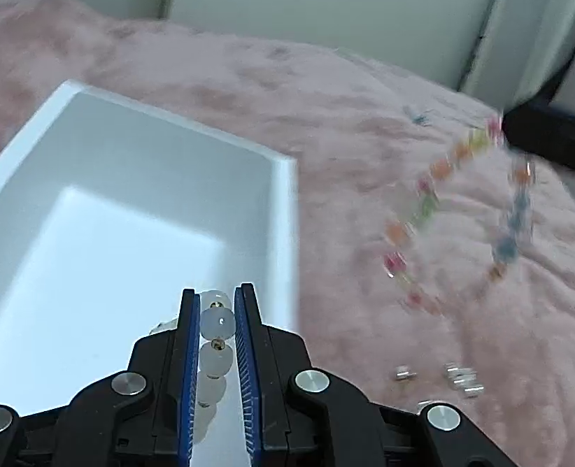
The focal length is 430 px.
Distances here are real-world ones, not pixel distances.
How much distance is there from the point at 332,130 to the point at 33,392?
48.9 cm

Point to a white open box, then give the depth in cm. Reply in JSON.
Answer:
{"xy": [275, 243], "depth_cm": 25.9}

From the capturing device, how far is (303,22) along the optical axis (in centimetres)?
126.7

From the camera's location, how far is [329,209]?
1.542ft

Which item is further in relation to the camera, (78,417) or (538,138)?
(538,138)

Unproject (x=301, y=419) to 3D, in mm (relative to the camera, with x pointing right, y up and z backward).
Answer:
(4, -34, -75)

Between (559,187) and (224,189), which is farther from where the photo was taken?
(559,187)

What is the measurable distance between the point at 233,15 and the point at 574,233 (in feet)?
3.548

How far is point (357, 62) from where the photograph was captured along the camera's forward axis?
799mm

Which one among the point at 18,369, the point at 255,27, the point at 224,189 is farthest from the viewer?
the point at 255,27

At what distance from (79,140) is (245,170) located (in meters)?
0.133

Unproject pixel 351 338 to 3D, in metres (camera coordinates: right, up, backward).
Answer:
(0.057, -0.090, -0.361)

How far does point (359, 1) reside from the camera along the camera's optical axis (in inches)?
50.04

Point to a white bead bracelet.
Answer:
(216,358)

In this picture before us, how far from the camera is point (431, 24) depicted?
1.421m

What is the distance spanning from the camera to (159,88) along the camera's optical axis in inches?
19.43

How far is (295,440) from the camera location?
69mm

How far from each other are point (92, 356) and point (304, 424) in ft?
0.750

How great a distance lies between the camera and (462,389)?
0.368 meters
